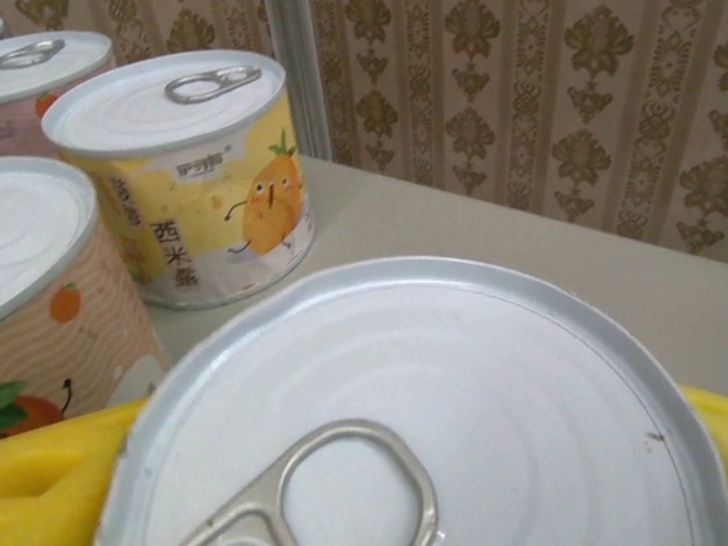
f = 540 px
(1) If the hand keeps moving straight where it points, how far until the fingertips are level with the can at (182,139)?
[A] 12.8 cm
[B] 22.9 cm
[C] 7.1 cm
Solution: [C] 7.1 cm
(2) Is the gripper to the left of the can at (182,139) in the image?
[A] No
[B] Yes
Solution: [A] No
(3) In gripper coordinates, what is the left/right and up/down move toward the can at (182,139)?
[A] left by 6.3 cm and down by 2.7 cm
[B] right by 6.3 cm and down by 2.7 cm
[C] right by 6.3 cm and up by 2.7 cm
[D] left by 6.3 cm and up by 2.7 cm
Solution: [D] left by 6.3 cm and up by 2.7 cm
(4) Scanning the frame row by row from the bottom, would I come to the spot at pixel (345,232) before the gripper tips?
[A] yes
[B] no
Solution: [B] no
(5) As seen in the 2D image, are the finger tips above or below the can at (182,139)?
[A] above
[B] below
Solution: [B] below
